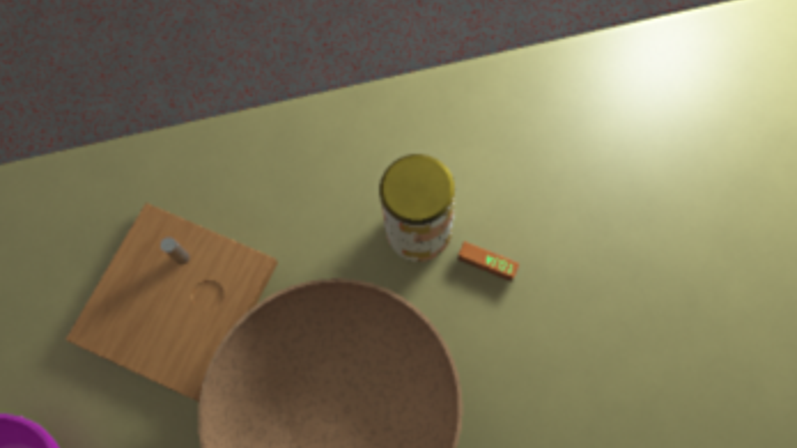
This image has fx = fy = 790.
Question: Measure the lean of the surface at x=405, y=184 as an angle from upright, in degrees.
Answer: 90

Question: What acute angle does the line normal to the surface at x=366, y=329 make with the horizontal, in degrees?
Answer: 55

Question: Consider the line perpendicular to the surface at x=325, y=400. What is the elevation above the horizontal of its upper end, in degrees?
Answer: 90

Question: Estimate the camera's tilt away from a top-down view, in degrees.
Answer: 19

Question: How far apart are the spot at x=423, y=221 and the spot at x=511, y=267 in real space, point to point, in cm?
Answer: 13

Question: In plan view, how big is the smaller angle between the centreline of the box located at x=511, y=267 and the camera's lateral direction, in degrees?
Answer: 24

